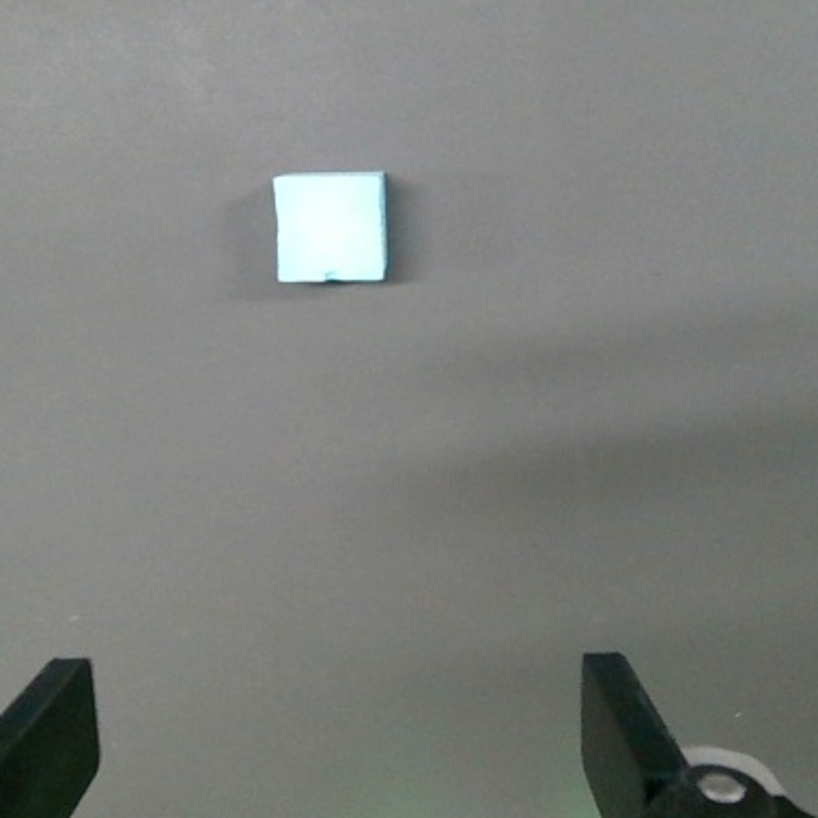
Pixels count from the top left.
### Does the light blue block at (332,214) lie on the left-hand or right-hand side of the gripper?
left

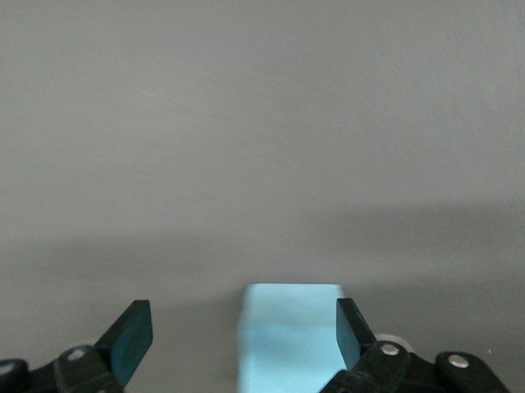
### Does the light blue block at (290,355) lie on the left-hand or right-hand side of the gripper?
right

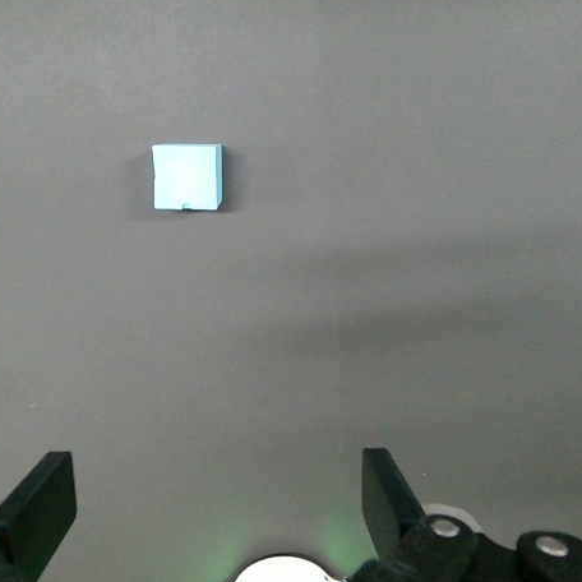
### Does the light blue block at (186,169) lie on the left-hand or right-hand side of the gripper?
left

